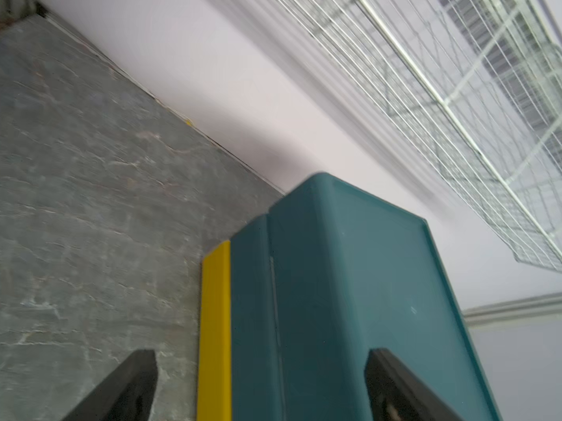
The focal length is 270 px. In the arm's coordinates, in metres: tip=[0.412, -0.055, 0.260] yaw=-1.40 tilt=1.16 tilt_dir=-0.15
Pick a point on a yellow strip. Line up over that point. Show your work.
Yellow strip: pixel (215, 356)
Spot straight below the gripper: (111, 386)
Offset right in the picture ≈ 0.078 m
Offset up in the picture ≈ 0.024 m
Picture right, in the arm's axes = (cos(yaw), sin(yaw)) = (cos(-1.40), sin(-1.40)) = (0.170, -0.985)
Picture up, in the arm's axes = (-sin(yaw), cos(yaw)) = (0.985, 0.170)
Move = offset right × picture right + offset up × picture up = 0.078 × (0.170, -0.985) + 0.024 × (0.985, 0.170) = (0.037, -0.073) m
New position = tip + move = (0.412, -0.055) + (0.037, -0.073) = (0.449, -0.128) m
Length of the move = √(0.037² + (-0.073)²) = 0.082 m
Lined up to begin with (within 0.02 m)? 0.082 ≥ 0.02, so no
